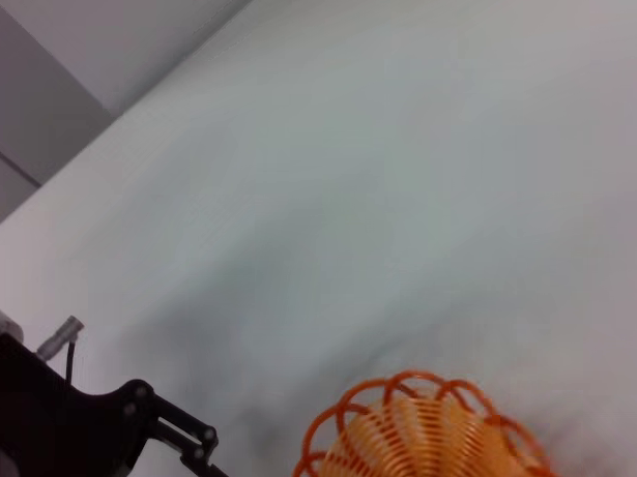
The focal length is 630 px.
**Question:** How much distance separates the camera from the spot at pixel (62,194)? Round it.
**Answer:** Around 26 inches.

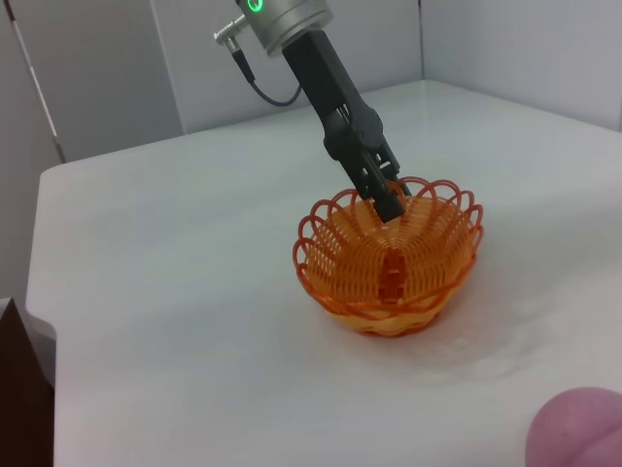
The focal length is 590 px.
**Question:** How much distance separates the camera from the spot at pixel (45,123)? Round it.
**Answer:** Around 41 inches.

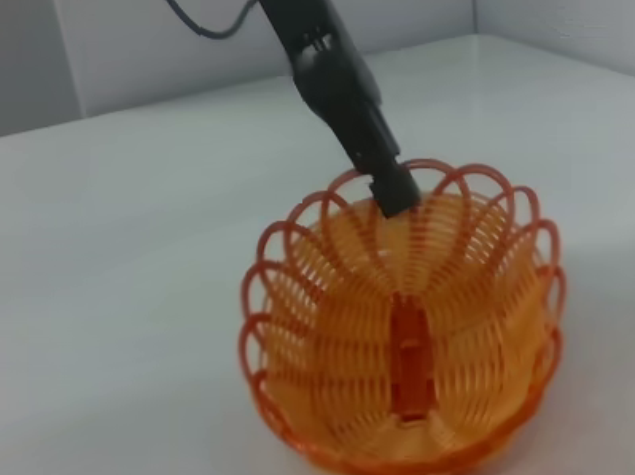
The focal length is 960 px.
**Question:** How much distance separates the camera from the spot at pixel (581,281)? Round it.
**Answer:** Around 18 inches.

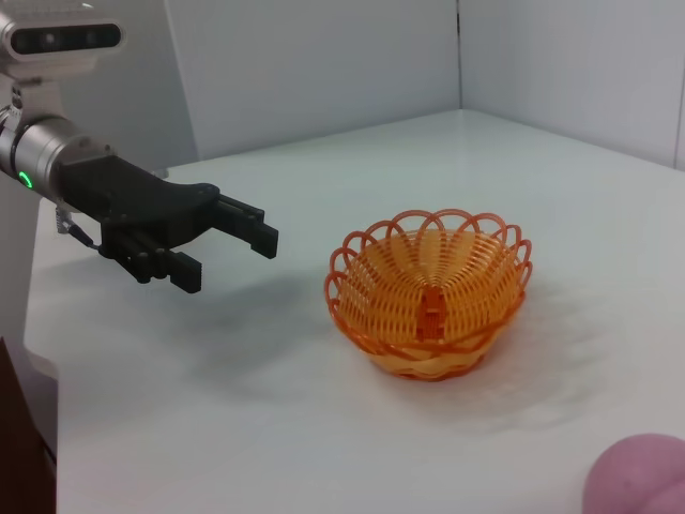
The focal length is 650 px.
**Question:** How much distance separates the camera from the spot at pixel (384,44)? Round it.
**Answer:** Around 36 inches.

